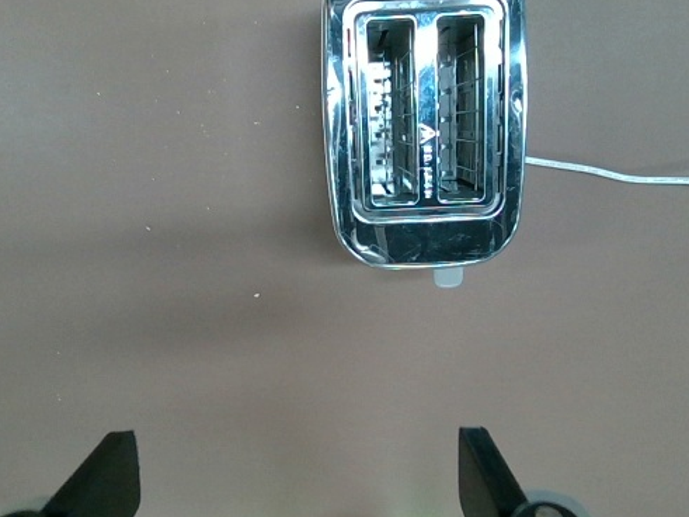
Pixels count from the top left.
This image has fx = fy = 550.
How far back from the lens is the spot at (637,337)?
65.3 cm

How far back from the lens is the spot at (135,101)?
58.5 cm

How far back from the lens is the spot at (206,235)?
62.0 cm

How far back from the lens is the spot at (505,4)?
39.5 cm

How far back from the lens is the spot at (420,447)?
68.4 cm

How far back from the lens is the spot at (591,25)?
57.0 cm

